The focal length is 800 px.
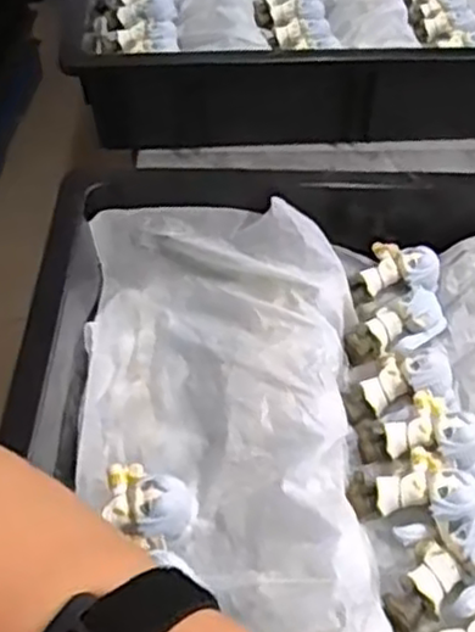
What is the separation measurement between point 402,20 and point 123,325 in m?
0.38

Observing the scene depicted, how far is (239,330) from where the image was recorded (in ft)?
1.43

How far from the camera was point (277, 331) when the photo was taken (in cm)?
42.8

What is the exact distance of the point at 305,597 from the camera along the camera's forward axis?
331mm

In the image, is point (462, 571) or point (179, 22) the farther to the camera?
point (179, 22)

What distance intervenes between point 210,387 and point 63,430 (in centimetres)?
7.6

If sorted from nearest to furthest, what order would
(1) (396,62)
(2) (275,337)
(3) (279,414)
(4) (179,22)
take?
(3) (279,414), (2) (275,337), (1) (396,62), (4) (179,22)

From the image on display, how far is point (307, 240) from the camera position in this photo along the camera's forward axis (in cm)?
44.8

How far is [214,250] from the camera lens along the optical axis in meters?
0.47

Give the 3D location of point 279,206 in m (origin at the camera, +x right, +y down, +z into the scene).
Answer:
(0.024, -0.062, 0.449)

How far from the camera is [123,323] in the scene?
47.1cm

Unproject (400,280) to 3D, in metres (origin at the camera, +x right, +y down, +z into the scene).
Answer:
(0.096, -0.021, 0.466)

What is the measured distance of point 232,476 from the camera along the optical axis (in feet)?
1.27

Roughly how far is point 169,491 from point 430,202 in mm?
238

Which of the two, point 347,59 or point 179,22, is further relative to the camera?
point 179,22

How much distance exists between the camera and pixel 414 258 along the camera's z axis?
46.3 cm

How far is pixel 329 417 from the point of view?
0.38 m

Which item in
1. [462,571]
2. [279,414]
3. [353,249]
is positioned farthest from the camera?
[353,249]

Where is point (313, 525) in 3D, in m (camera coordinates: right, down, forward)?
(0.033, 0.089, 0.351)

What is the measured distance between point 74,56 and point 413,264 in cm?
28.4

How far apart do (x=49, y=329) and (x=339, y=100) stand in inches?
12.83

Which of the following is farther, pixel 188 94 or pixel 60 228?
pixel 188 94

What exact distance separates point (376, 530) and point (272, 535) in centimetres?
6.2
